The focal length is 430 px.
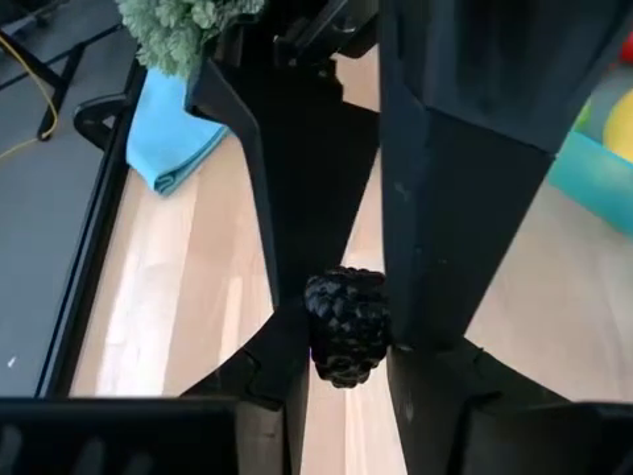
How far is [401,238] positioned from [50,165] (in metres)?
2.62

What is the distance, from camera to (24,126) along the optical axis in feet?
8.50

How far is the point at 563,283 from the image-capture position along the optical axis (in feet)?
0.73

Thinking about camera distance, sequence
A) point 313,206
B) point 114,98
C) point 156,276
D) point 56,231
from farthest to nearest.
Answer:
point 56,231 > point 114,98 > point 156,276 > point 313,206

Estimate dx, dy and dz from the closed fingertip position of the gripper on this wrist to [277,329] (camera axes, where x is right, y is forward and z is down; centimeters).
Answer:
(-1.6, -2.7, -0.2)

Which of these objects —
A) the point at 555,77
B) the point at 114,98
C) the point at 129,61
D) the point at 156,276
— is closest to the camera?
the point at 555,77

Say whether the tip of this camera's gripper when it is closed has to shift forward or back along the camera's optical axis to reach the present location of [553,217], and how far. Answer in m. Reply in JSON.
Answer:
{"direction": "forward", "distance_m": 0.130}

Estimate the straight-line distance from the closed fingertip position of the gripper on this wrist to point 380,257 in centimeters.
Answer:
16.9

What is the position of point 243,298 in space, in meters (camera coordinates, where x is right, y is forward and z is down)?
(-0.053, 0.306, 0.044)

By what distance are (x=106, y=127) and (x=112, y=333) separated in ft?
0.82

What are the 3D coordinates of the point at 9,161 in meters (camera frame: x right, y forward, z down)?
(-1.803, 2.462, -0.445)

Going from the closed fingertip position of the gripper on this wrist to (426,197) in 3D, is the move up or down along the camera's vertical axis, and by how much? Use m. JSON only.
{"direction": "up", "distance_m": 0.026}

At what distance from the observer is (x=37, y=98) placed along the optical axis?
2.67 meters

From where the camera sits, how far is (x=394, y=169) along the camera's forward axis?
0.209 ft

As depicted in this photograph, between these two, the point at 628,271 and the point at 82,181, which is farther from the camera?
the point at 82,181

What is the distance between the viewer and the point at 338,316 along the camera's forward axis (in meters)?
0.09

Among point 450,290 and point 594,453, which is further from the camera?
point 450,290

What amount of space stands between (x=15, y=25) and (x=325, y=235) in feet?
13.84

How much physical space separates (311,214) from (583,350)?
0.17 meters

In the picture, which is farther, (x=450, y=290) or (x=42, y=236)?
(x=42, y=236)

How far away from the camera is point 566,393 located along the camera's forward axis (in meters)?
0.20

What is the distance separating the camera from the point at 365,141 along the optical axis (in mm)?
129

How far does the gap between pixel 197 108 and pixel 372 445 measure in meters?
0.19

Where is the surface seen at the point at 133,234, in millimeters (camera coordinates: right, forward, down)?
(-169, 390, -3)

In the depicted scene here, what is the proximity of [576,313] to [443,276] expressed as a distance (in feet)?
0.61

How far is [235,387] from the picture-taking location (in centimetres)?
6.1

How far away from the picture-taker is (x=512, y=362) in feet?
0.71
